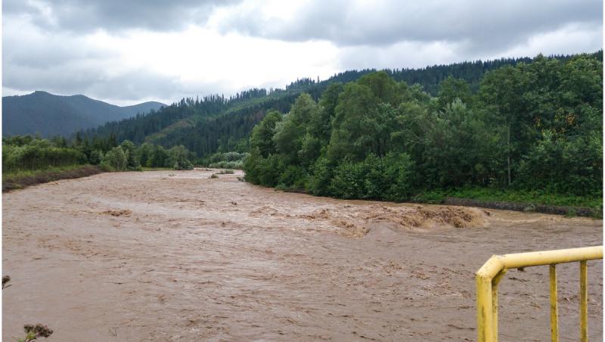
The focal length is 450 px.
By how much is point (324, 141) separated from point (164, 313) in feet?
115

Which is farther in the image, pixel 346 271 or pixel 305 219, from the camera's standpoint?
pixel 305 219

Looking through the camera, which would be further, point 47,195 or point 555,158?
point 47,195

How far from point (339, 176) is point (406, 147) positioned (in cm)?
591

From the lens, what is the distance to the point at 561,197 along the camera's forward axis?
27109 millimetres

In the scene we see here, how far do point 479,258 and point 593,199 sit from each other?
15759 mm

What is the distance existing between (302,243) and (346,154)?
21.6m

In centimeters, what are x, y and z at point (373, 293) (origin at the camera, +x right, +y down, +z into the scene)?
(173, 295, 1088)

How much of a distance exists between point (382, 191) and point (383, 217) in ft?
35.5

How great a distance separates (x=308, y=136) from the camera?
1750 inches

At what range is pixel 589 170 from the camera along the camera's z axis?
2648 cm

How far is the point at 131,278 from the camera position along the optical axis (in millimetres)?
11930

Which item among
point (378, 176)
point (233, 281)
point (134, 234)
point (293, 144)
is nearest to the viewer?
point (233, 281)

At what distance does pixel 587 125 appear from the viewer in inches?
1105

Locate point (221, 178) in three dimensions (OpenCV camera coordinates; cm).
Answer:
(-1244, 110, 6888)

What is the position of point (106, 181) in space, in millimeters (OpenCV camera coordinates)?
(-23604, 1319, 54125)

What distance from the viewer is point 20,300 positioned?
1023 cm

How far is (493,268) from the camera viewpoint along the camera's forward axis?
2.46 m

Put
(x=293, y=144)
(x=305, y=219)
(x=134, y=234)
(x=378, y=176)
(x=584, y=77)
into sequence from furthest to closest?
(x=293, y=144), (x=378, y=176), (x=584, y=77), (x=305, y=219), (x=134, y=234)

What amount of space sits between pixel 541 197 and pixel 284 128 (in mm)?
27341

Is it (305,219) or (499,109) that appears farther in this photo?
(499,109)

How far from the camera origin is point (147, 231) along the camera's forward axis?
1961 cm

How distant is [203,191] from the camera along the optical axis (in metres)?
41.2
